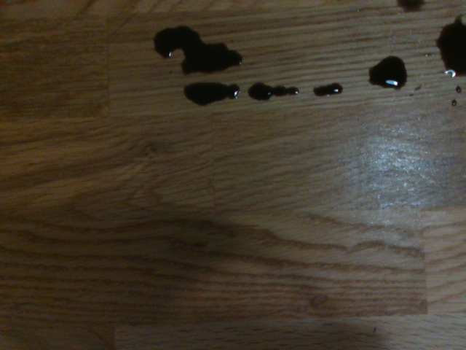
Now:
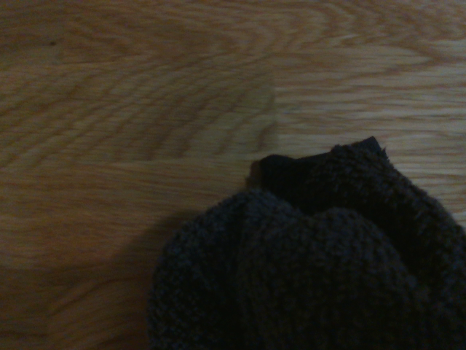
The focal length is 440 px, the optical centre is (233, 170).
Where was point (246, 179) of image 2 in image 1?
out of view
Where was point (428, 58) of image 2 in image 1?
out of view
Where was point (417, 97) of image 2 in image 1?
out of view
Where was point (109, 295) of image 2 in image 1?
out of view
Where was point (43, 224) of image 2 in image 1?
out of view
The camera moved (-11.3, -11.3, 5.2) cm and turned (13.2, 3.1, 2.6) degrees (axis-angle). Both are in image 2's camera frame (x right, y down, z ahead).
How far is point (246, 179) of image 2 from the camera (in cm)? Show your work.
Match in image 1: out of view, so can't triangulate
Depth by eye ≈ 20.4 cm
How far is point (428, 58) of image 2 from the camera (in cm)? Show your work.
Match in image 1: out of view, so can't triangulate
Depth by eye ≈ 22.6 cm
